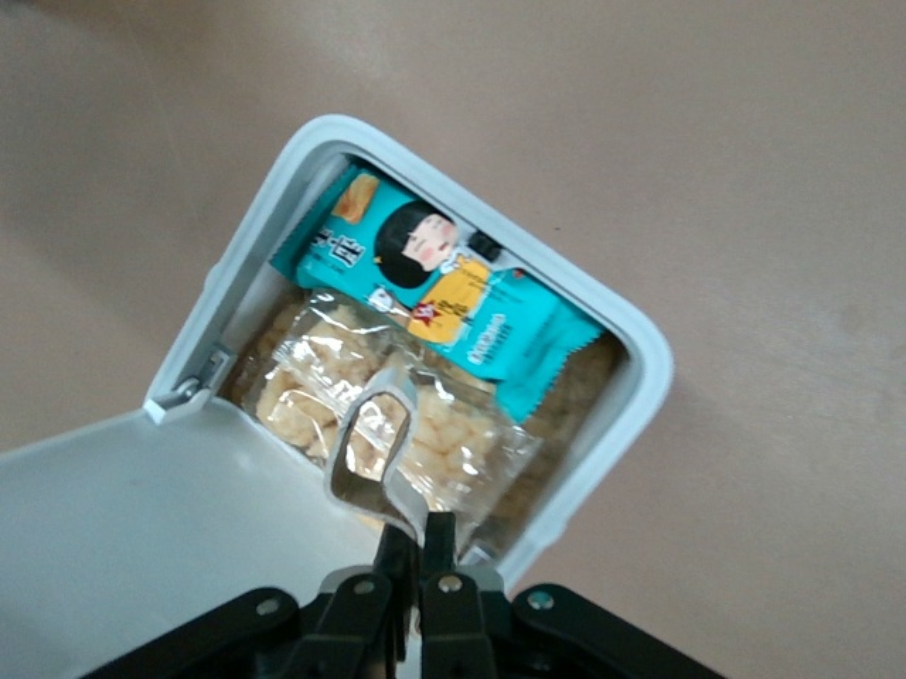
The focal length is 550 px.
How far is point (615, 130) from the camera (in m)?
0.278
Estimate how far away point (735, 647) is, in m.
0.293
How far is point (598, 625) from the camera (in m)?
0.101
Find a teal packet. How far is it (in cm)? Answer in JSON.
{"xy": [370, 241], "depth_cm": 19.9}
